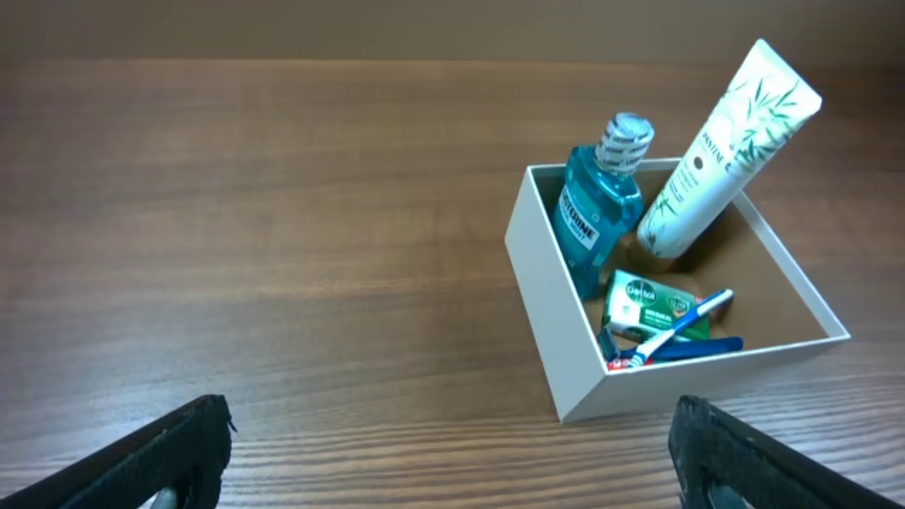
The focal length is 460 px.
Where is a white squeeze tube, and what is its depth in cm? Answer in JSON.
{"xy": [768, 103], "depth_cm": 31.4}
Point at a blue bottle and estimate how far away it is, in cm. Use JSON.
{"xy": [598, 209], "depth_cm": 34.3}
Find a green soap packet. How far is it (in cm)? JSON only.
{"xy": [645, 306], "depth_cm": 40.1}
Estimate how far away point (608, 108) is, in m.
0.618
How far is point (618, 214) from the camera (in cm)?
33.5
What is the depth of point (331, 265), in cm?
42.8
